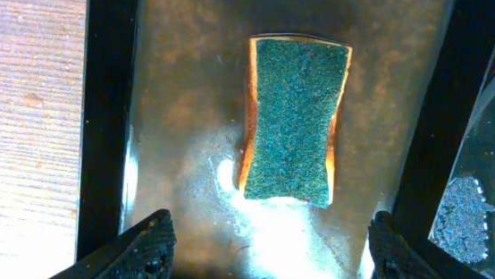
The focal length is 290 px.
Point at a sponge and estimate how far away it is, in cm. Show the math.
Location: (298, 63)
Opposite edges: (247, 113), (335, 124)
Size in pixels = √((335 − 247)² + (124 − 113)²) = 89 px
True size ≈ 4.7 cm
Depth = focal length × true size ÷ size in pixels = 290 × 4.7 ÷ 89 = 15.3 cm
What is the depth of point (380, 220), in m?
0.090
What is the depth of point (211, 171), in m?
0.185
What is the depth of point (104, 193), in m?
0.169
